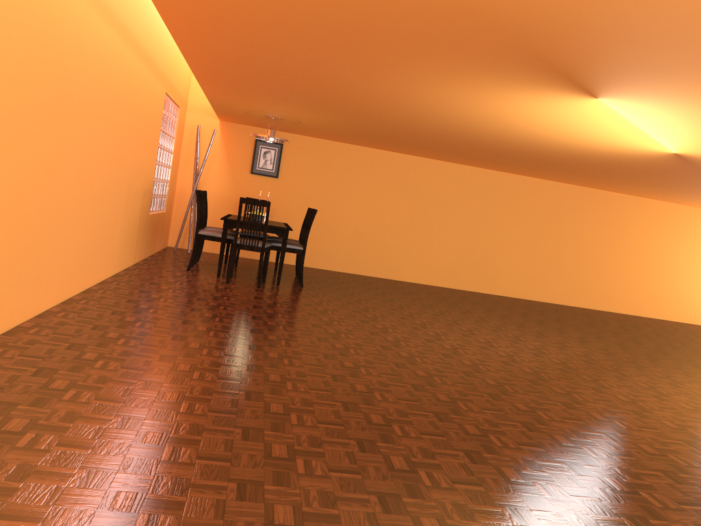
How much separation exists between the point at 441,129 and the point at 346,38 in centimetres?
258

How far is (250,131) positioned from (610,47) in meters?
5.86

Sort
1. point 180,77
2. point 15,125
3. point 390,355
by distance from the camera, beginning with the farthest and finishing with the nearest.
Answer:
point 180,77 > point 390,355 > point 15,125

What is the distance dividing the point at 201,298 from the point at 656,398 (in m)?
3.20

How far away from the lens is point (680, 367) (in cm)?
507

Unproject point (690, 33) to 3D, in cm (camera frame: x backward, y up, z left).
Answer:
(-232, 88, -130)

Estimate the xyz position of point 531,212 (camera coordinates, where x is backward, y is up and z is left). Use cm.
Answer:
(-857, 71, -256)

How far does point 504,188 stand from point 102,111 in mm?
5873

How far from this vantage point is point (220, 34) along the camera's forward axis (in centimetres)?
349

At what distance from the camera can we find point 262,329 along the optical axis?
153 inches

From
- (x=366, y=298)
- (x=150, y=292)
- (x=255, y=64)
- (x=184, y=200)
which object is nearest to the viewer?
(x=255, y=64)

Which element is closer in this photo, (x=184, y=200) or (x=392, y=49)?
(x=392, y=49)

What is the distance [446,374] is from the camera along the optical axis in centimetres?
349

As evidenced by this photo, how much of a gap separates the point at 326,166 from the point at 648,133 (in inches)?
178

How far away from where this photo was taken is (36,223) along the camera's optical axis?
3107 mm

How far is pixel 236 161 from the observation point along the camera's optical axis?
26.0ft

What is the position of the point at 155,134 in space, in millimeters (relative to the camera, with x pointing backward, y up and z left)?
(-5929, 1254, 1902)

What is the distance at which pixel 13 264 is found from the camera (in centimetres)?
288

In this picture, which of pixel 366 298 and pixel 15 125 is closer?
pixel 15 125

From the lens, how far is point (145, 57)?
4989mm

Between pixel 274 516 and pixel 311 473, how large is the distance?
31 centimetres

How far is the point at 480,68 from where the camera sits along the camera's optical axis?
3.31 meters

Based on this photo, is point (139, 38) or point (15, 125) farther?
point (139, 38)
